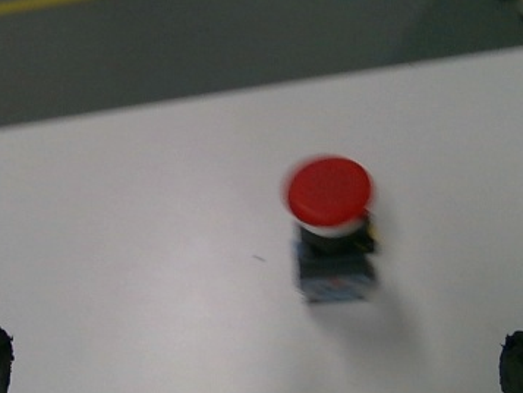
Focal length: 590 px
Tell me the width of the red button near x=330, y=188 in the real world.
39 mm
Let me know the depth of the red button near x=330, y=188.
275 mm
